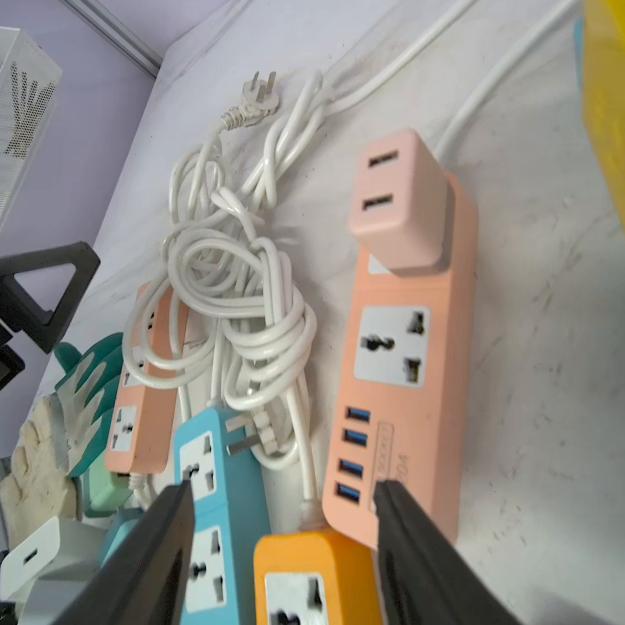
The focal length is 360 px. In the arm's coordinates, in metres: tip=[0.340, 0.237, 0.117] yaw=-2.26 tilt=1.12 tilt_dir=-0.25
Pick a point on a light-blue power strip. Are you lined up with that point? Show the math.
Light-blue power strip: at (242, 500)
Going straight down, the gripper lands at: (427, 504)
Gap right in the picture ≈ -0.100 m
Gap up in the picture ≈ 0.000 m
Picture right, in the arm's axes = (cos(yaw), sin(yaw)) = (cos(-2.26), sin(-2.26)) = (-0.636, -0.772)
Picture up, in the arm's axes = (-sin(yaw), cos(yaw)) = (0.772, -0.636)
Move = gap right × picture right + gap up × picture up = -0.100 × (-0.636, -0.772) + 0.000 × (0.772, -0.636) = (0.064, 0.077) m
New position = tip + move = (0.340, 0.237) + (0.064, 0.077) = (0.404, 0.314) m
Length of the move = √(0.064² + 0.077²) = 0.100 m
Lined up (within 0.02 m)? 0.100 ≥ 0.02, so no
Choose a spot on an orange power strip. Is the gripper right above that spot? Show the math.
Orange power strip: at (316, 555)
Going straight down, the gripper lands at: (427, 504)
Gap right in the picture ≈ -0.042 m
Gap up in the picture ≈ -0.019 m
Picture right, in the arm's axes = (cos(yaw), sin(yaw)) = (cos(-2.26), sin(-2.26)) = (-0.636, -0.772)
Picture up, in the arm's axes = (-sin(yaw), cos(yaw)) = (0.772, -0.636)
Move = gap right × picture right + gap up × picture up = -0.042 × (-0.636, -0.772) + (-0.019) × (0.772, -0.636) = (0.012, 0.045) m
New position = tip + move = (0.340, 0.237) + (0.012, 0.045) = (0.352, 0.282) m
Length of the move = √(0.012² + 0.045²) = 0.047 m
Lined up (within 0.02 m)? 0.047 ≥ 0.02, so no
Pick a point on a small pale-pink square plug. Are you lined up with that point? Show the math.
Small pale-pink square plug: at (399, 198)
Going straight down, the gripper lands at: (427, 504)
Gap right in the picture ≈ 0.037 m (measured in the arm's xy plane; from this camera angle, the point appears left of the landing spot)
Gap up in the picture ≈ 0.092 m
Picture right, in the arm's axes = (cos(yaw), sin(yaw)) = (cos(-2.26), sin(-2.26)) = (-0.636, -0.772)
Picture up, in the arm's axes = (-sin(yaw), cos(yaw)) = (0.772, -0.636)
Move = gap right × picture right + gap up × picture up = 0.037 × (-0.636, -0.772) + 0.092 × (0.772, -0.636) = (0.047, -0.087) m
New position = tip + move = (0.340, 0.237) + (0.047, -0.087) = (0.387, 0.150) m
Length of the move = √(0.047² + (-0.087)²) = 0.099 m
Lined up (within 0.02 m)? 0.099 ≥ 0.02, so no
